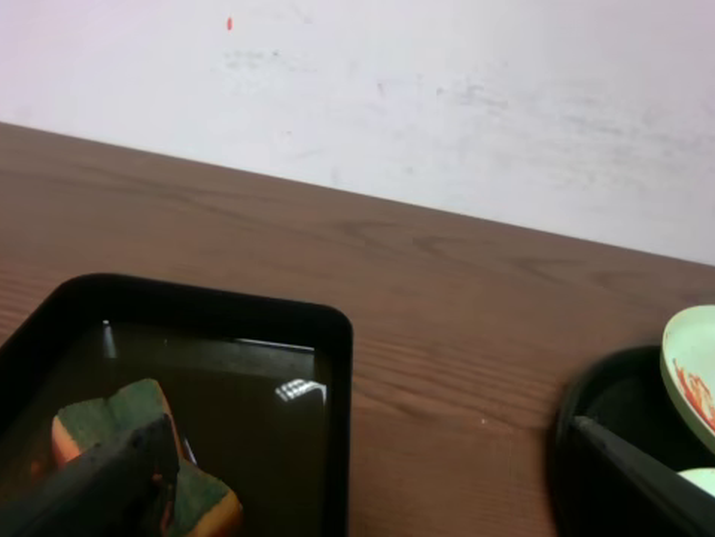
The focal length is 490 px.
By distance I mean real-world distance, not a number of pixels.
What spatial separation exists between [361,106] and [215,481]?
0.446 metres

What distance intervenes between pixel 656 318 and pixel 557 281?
0.101m

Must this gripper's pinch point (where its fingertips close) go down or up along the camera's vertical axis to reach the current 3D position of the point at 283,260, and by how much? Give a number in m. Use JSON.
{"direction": "up", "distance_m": 0.041}

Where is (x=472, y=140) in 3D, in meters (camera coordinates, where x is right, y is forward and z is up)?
(0.136, 0.568, 0.150)

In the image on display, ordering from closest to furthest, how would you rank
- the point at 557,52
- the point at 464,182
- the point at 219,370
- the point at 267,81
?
the point at 219,370
the point at 557,52
the point at 267,81
the point at 464,182

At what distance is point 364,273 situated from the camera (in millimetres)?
460

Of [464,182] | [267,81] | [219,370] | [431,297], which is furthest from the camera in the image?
[464,182]

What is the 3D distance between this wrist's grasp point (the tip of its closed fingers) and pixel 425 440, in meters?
0.226

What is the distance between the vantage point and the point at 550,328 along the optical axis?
43.4 cm

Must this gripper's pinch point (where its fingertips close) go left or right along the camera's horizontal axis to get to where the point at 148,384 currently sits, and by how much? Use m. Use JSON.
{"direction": "left", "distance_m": 0.112}

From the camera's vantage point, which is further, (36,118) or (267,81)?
(36,118)

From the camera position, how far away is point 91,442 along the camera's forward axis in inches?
8.99

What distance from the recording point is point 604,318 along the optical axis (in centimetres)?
46.5

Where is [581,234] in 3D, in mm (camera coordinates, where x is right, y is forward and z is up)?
(290, 618, 43)

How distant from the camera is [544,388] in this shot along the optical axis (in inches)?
14.35

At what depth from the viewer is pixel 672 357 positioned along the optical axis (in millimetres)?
362

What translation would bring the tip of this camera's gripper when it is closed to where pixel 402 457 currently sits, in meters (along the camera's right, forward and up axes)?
(0.026, 0.197, -0.080)

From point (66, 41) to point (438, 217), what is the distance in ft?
1.564

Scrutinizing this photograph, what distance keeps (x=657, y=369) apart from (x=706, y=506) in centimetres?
39.2

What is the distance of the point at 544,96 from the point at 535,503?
0.431 m

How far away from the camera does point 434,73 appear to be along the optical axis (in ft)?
1.753

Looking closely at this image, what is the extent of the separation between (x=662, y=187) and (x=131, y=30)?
2.116 ft

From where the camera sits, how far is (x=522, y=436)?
0.322 meters

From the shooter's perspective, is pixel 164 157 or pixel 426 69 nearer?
pixel 426 69

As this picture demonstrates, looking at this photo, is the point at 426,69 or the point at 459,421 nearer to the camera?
the point at 459,421

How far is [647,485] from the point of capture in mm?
68

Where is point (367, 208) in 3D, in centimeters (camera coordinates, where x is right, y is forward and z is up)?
(1.2, 58.5, 7.3)
